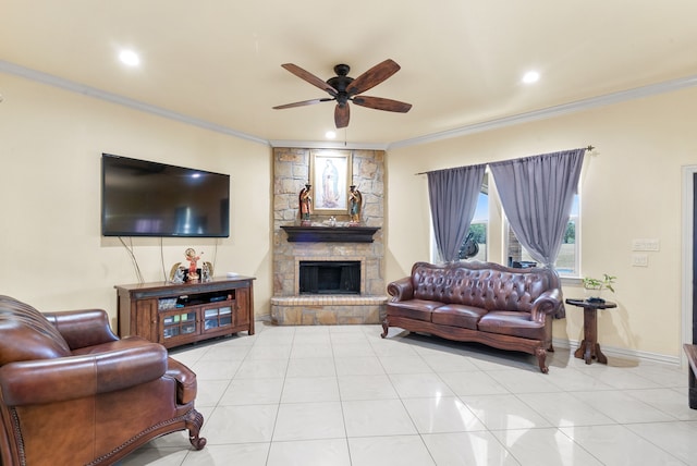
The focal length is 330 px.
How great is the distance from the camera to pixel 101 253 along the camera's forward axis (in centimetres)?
371

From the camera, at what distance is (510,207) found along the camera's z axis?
4434 millimetres

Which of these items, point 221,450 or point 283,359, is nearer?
point 221,450

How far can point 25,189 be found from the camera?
319cm

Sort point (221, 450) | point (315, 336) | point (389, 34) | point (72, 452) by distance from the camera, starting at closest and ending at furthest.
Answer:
1. point (72, 452)
2. point (221, 450)
3. point (389, 34)
4. point (315, 336)

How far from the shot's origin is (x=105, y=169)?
3680mm

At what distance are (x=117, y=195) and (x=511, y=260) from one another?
5069 millimetres

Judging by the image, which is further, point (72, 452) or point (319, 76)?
point (319, 76)

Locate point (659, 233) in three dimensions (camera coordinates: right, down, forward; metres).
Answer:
(3.32, 0.01, 3.51)

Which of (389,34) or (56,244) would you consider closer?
(389,34)

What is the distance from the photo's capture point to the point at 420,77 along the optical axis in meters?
3.35

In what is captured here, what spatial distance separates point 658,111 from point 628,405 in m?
3.03

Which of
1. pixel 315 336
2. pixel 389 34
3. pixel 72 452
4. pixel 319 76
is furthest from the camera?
pixel 315 336

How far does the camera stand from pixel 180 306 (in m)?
3.98

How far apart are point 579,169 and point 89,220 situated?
5.63 metres

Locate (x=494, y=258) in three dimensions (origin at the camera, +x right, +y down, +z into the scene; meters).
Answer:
(2.09, 0.37, 4.69)

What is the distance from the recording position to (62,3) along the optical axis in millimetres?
2309

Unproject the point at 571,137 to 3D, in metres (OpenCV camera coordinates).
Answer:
(2.75, -1.18, 4.06)

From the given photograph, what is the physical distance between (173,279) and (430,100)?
12.6ft

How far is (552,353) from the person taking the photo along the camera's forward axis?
3881mm

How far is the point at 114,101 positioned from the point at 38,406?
345 centimetres

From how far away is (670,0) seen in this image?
7.40 ft

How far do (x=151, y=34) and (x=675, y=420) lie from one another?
497 centimetres
